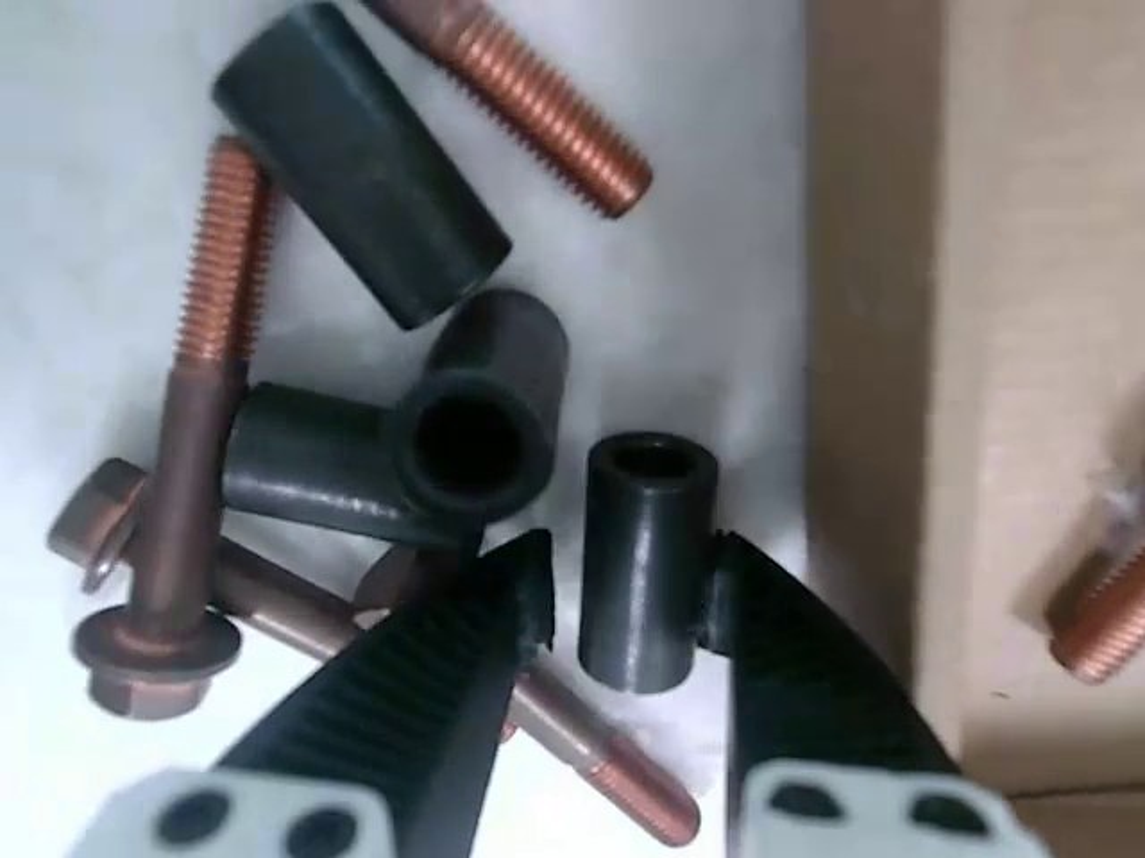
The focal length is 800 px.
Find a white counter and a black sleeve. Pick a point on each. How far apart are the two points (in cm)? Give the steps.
White counter: at (108, 72), depth ≈ 9.5 cm
Black sleeve: at (650, 535), depth ≈ 10.6 cm
Offset in the image plane ≈ 8.5 cm
Depth offset = 10.6 - 9.5 = 1.1 cm
Total distance = √(offset in the image plane² + depth offset²) = √(8.5² + 1.1²) = 8.6 cm
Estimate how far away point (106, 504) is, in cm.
10.0
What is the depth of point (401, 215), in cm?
8.7
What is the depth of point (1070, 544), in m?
0.124
